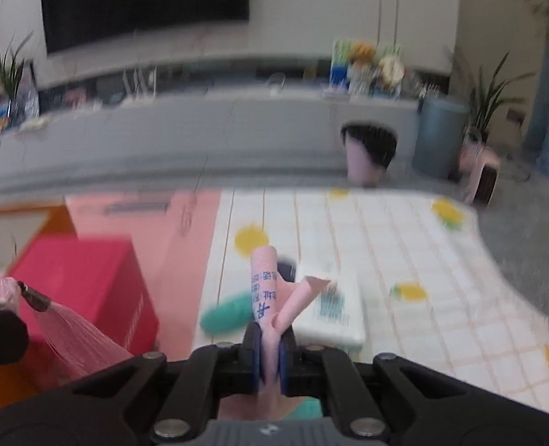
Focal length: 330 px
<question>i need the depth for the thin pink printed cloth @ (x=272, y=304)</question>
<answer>Around 13.4 cm.</answer>
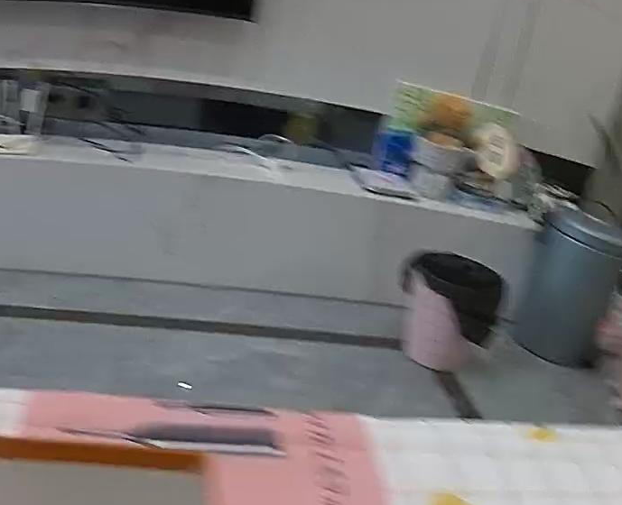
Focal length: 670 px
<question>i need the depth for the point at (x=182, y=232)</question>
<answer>Around 165.5 cm.</answer>
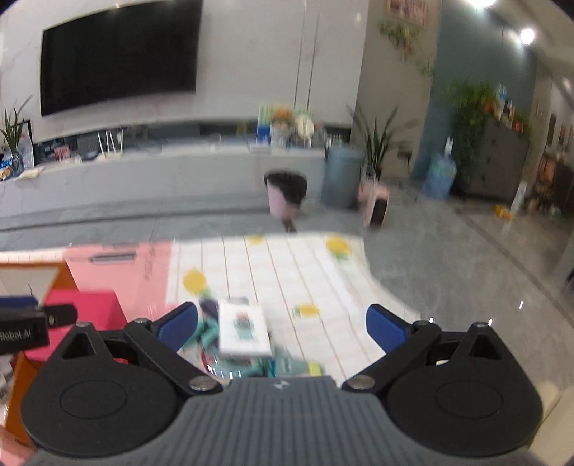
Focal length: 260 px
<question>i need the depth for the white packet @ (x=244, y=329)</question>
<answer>Around 36.7 cm.</answer>
